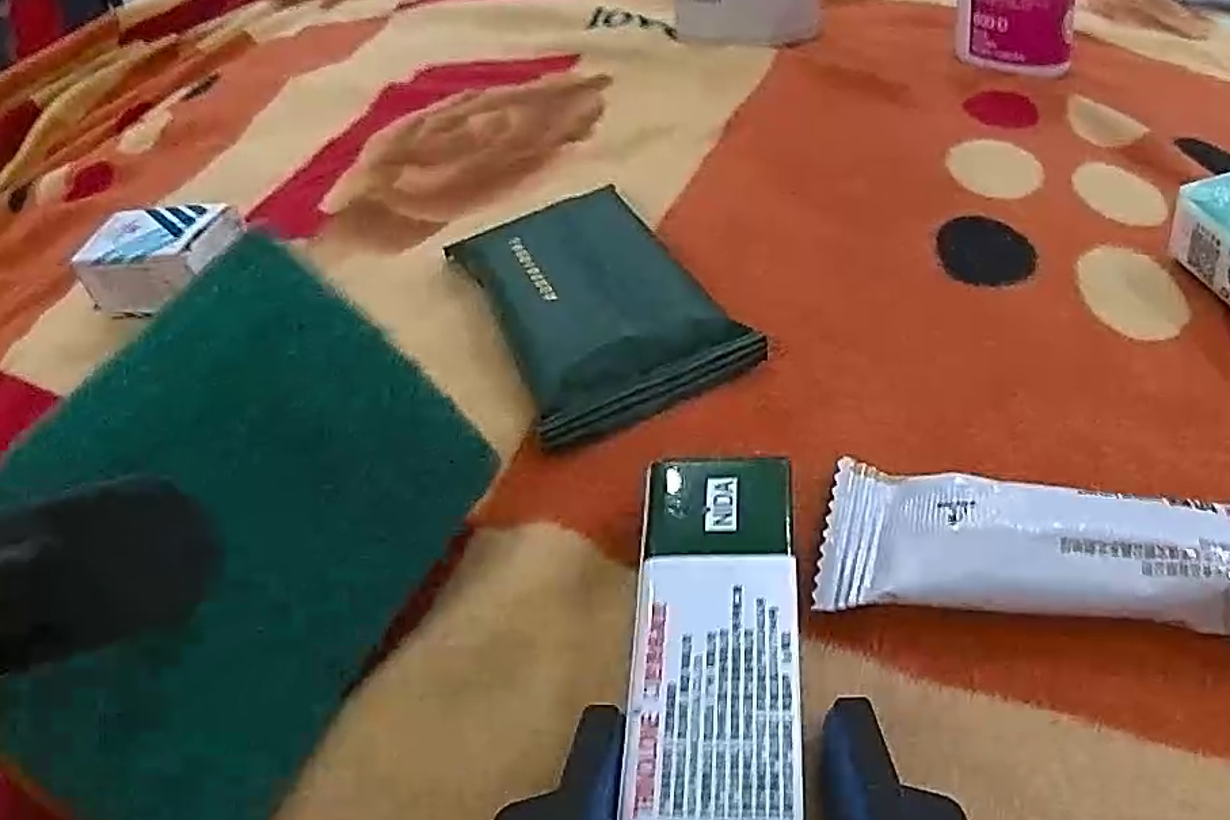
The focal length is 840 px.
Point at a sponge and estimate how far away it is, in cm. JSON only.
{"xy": [228, 537], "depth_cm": 11.3}
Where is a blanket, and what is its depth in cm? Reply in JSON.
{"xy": [973, 754], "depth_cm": 11.9}
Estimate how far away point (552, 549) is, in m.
0.151
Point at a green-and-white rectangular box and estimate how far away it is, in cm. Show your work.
Pixel: (715, 686)
Endpoints: (626, 693), (802, 698)
Apparent span = sqrt((802 - 626)^2 + (698 - 693)^2) = 176 px
Real span: about 2.4 cm
Distance from the camera = focal length * real span / apparent span = 840 * 2.4 / 176 = 11.5 cm
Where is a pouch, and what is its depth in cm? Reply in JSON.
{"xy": [608, 313], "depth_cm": 17.9}
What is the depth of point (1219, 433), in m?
0.154
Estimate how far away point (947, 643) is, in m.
0.131
